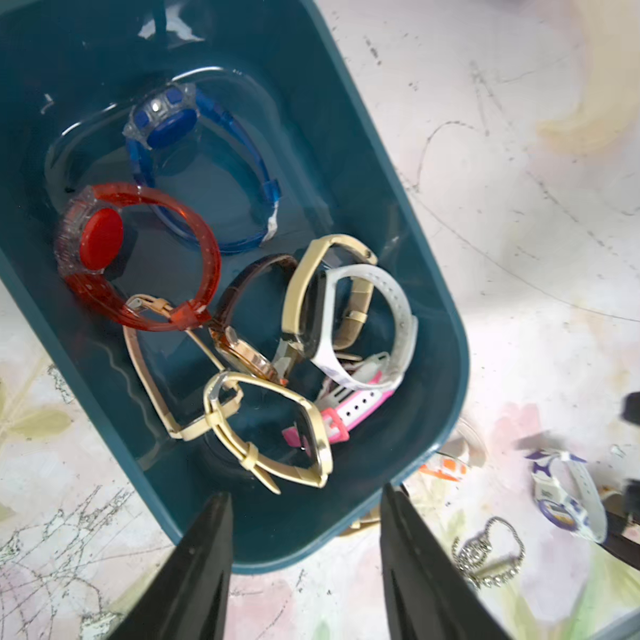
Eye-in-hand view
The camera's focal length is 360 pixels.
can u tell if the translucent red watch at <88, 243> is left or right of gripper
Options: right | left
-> left
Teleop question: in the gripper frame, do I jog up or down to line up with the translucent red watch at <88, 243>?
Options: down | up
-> up
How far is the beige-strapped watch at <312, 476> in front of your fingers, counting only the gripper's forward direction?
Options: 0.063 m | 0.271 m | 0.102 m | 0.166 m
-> 0.063 m
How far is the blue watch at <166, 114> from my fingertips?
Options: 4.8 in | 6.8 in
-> 6.8 in
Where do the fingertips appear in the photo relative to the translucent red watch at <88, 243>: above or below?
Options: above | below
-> below
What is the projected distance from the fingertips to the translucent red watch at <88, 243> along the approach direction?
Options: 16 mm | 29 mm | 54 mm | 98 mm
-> 98 mm
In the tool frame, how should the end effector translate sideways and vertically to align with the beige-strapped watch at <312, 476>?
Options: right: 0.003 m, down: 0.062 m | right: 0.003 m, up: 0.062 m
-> right: 0.003 m, down: 0.062 m
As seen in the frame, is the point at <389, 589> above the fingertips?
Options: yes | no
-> no
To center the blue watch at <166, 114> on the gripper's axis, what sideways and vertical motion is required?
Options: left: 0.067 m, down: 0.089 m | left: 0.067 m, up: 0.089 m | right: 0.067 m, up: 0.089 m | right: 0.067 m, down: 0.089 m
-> left: 0.067 m, up: 0.089 m
